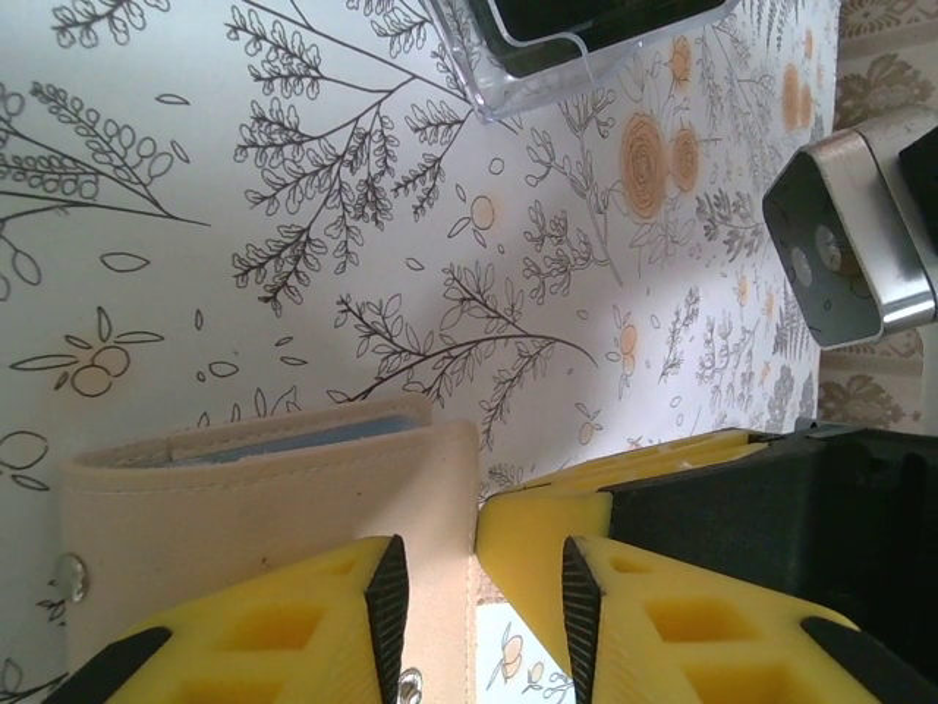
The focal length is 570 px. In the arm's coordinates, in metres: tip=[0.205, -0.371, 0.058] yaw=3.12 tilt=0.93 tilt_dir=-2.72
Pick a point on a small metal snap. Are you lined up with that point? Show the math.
Small metal snap: pixel (69, 568)
Going straight down, the gripper lands at: (373, 520)
Offset right in the image ~ -0.047 m
Offset up in the image ~ 0.004 m
Image right, in the arm's axes = (cos(yaw), sin(yaw)) = (cos(3.12), sin(3.12)) = (-1.000, 0.022)
Image up, in the arm's axes = (-sin(yaw), cos(yaw)) = (-0.022, -1.000)
Move = offset right * image right + offset up * image up = -0.047 * (-1.000, 0.022) + 0.004 * (-0.022, -1.000) = (0.047, -0.005) m
Goal = tip + move = (0.205, -0.371) + (0.047, -0.005) = (0.252, -0.376) m
Distance to move = sqrt(0.047**2 + (-0.005)**2) = 0.047 m
Lined up (within 0.02 m)? 0.047 >= 0.02, so no
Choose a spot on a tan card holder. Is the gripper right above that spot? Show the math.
Tan card holder: pixel (181, 517)
Going straight down, the gripper lands at: (373, 520)
Offset right in the image ~ -0.033 m
Offset up in the image ~ 0.009 m
Image right, in the arm's axes = (cos(yaw), sin(yaw)) = (cos(3.12), sin(3.12)) = (-1.000, 0.022)
Image up, in the arm's axes = (-sin(yaw), cos(yaw)) = (-0.022, -1.000)
Move = offset right * image right + offset up * image up = -0.033 * (-1.000, 0.022) + 0.009 * (-0.022, -1.000) = (0.033, -0.010) m
Goal = tip + move = (0.205, -0.371) + (0.033, -0.010) = (0.238, -0.381) m
Distance to move = sqrt(0.033**2 + (-0.010)**2) = 0.034 m
Lined up (within 0.02 m)? 0.034 >= 0.02, so no
